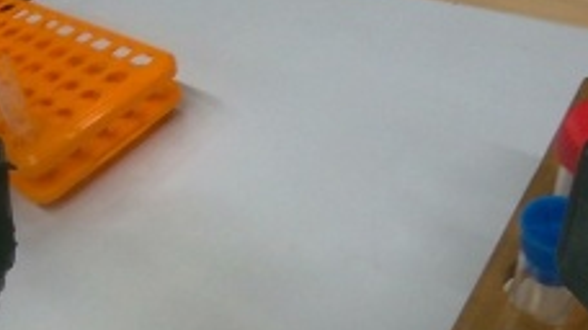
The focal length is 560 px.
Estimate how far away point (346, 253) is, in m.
0.28
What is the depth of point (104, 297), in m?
0.29
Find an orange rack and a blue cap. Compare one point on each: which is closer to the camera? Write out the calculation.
Orange rack: at (91, 91), depth ≈ 35.6 cm
Blue cap: at (542, 212), depth ≈ 13.4 cm
Depths: 13.4 < 35.6
Answer: blue cap
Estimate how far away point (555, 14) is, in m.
0.43
